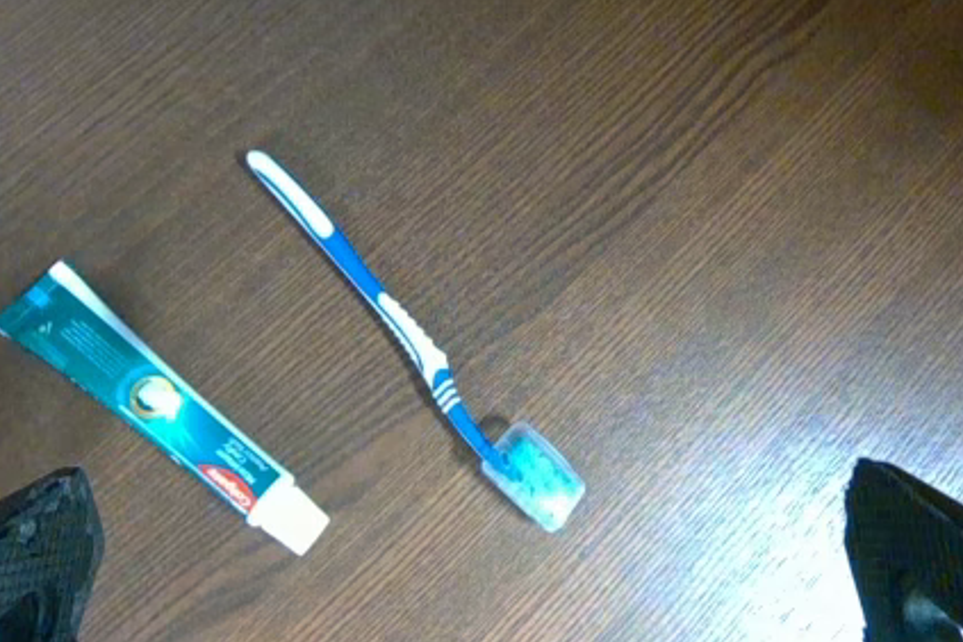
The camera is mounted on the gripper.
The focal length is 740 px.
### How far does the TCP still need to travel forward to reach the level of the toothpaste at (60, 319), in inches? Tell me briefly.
The toothpaste at (60, 319) is 6.6 in ahead.

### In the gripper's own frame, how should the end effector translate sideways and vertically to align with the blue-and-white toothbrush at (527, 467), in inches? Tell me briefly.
Go 1.1 in right and 4.7 in down.

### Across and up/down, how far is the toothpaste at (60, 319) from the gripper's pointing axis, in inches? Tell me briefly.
Shift 5.9 in left and 2.9 in down.

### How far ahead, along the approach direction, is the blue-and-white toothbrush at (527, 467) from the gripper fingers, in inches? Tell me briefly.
5.6 in ahead.

